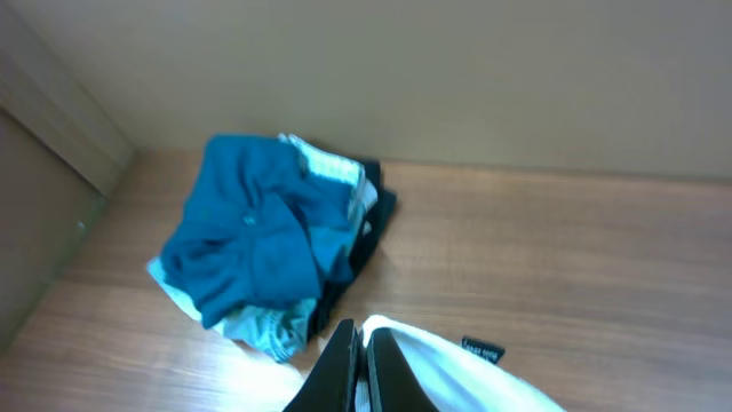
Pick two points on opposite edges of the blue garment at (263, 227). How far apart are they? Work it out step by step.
True size ~ 24.3 cm
Opposite edges: (226, 315), (297, 148)
Size in the image = sqrt((297 - 226)**2 + (315 - 148)**2) = 181 px
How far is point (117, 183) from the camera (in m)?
0.687
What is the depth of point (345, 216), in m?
0.473
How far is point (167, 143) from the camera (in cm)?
70.3
